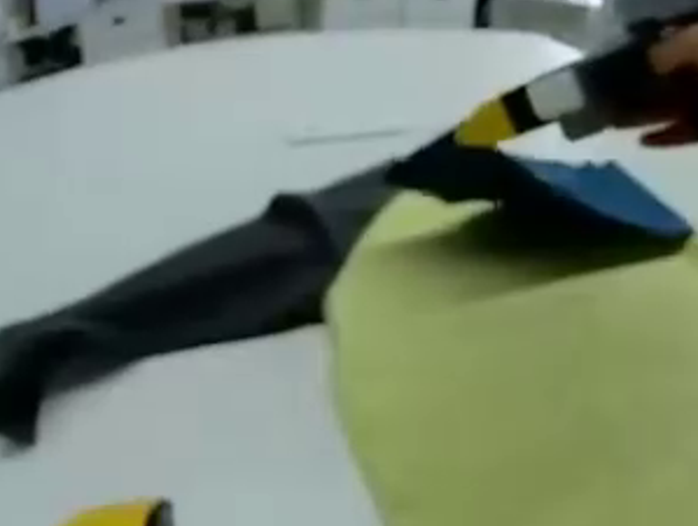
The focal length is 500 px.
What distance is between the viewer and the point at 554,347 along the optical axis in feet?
0.940

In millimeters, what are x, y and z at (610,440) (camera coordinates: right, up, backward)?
(139, -96, -229)

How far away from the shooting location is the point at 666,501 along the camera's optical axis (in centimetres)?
19.5

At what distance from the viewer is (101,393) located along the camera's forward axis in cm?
26.5

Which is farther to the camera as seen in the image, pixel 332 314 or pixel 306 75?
pixel 306 75

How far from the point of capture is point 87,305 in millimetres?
298

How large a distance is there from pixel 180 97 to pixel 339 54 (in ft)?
1.021

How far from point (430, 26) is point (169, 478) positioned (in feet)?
8.318

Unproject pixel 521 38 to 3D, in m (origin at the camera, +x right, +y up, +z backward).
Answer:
(0.402, 0.563, -1.085)

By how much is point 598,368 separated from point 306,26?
2.696 meters

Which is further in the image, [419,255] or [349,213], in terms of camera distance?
[349,213]

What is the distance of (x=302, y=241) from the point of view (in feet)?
1.215

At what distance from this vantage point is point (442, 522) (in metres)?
0.203

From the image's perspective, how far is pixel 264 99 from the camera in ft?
2.134

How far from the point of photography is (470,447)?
235mm

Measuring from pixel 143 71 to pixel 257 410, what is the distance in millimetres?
793

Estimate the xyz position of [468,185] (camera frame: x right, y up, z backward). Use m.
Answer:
(0.080, 0.053, -0.331)

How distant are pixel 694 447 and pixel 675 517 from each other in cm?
5.2

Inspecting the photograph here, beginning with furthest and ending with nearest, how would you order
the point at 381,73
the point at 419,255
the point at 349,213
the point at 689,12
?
the point at 381,73, the point at 349,213, the point at 419,255, the point at 689,12

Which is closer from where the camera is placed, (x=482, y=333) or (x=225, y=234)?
(x=482, y=333)

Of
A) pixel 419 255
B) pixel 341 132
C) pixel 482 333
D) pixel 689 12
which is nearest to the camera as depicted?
pixel 689 12

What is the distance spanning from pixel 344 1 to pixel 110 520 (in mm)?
2428

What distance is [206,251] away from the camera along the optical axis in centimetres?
36.3
